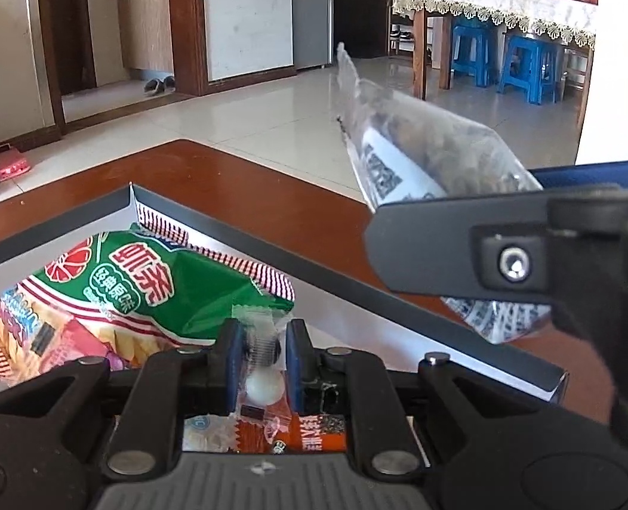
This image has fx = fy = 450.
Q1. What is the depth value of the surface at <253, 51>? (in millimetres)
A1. I'd estimate 2910mm.

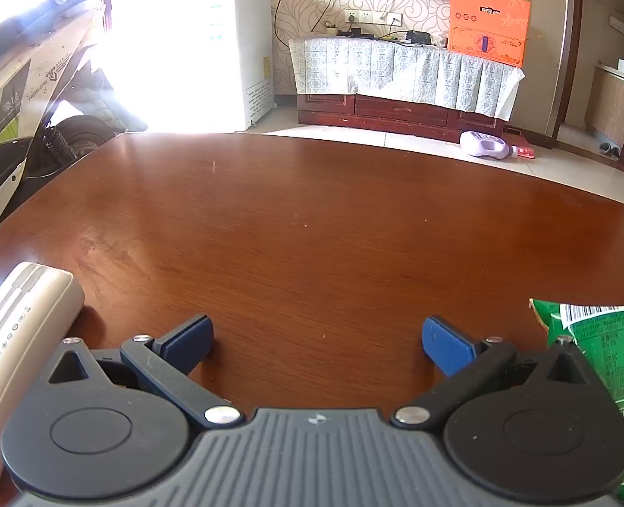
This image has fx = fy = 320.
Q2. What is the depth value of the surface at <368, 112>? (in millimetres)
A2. I'd estimate 1673mm.

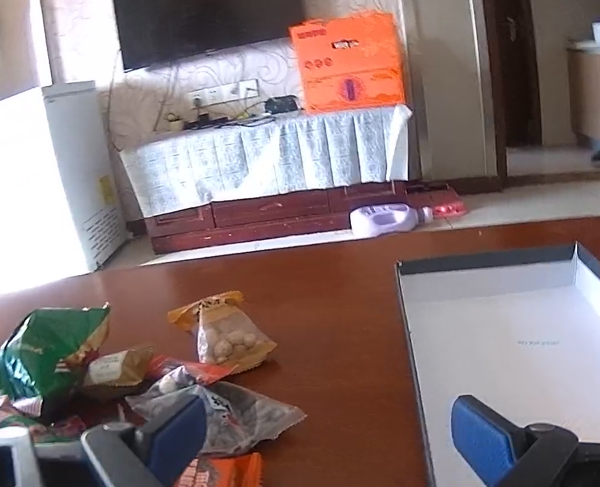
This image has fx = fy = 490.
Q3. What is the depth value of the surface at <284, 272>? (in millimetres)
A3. I'd estimate 541mm.

